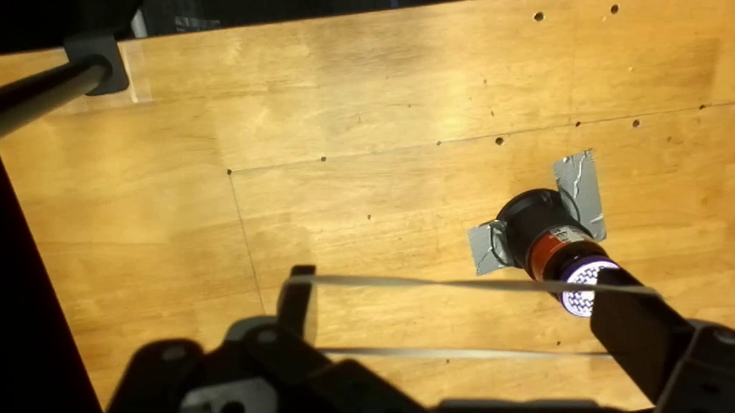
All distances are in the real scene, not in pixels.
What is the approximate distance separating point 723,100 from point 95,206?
27.93 inches

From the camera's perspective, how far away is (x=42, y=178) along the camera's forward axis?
54.2 cm

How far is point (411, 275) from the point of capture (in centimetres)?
64.9

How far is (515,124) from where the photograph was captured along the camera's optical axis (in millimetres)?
584

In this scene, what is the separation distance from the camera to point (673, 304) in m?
0.719

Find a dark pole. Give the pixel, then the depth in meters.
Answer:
[43, 97], 0.374 meters

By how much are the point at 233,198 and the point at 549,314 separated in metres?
0.437

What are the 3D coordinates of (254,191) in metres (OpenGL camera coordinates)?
(-0.125, 0.016, -0.578)

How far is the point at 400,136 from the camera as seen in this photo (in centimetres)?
57.3

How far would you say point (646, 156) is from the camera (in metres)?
0.621

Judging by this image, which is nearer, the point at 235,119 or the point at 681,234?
the point at 235,119

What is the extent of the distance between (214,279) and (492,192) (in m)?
0.343

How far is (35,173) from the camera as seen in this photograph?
539 mm

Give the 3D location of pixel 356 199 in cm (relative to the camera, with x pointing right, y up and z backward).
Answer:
(-1.2, 0.8, -59.8)

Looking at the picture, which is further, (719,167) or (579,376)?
(579,376)

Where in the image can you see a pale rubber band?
(384, 282)

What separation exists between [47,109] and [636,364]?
410mm

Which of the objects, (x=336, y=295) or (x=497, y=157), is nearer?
(x=497, y=157)

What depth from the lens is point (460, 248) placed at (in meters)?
0.642
